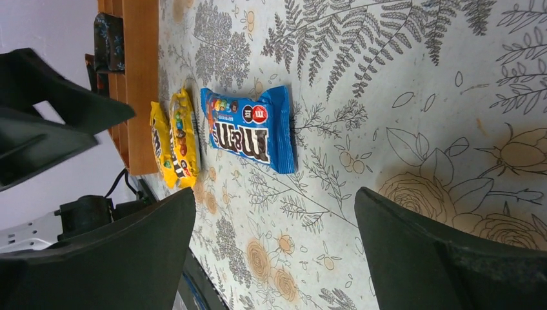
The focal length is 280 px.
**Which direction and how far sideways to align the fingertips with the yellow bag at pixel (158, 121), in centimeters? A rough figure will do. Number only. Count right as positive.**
-18

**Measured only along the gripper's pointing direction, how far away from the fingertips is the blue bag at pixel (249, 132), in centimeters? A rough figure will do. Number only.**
7

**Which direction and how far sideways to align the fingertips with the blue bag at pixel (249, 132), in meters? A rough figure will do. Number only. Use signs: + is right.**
-0.02

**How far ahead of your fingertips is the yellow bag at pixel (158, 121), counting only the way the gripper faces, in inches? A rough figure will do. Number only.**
9

